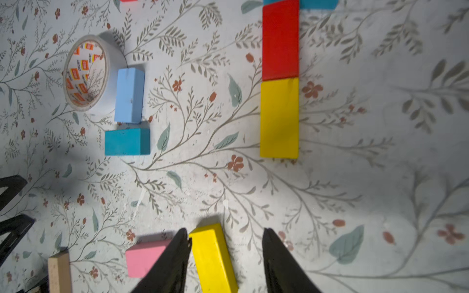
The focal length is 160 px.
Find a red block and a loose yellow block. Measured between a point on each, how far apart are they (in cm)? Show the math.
Red block: at (280, 43), depth ~ 13.6 cm
Loose yellow block: at (213, 256), depth ~ 15.2 cm
Difference in the image plane ~ 18.4 cm
Depth difference = 15.2 - 13.6 = 1.6 cm
Total distance = sqrt(difference in the image plane**2 + depth difference**2) = sqrt(18.4**2 + 1.6**2) = 18.5 cm
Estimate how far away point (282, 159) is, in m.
0.147
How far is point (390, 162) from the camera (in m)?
0.121
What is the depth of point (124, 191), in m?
0.213
